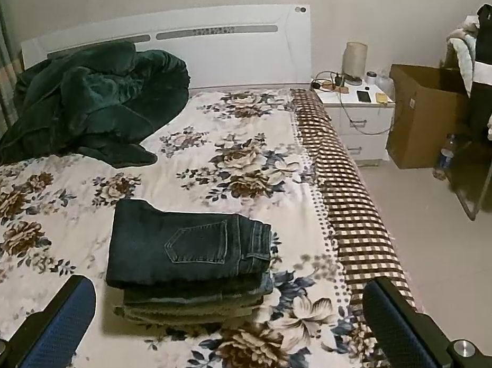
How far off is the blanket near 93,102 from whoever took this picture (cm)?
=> I'd estimate 123.0 cm.
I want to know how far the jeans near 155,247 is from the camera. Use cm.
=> Estimated at 61.6 cm.
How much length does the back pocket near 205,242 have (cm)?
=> 11.9 cm or so.
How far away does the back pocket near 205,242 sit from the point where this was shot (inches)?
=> Its depth is about 24.2 in.
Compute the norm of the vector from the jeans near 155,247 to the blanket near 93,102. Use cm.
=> Straight line: 87.0 cm.
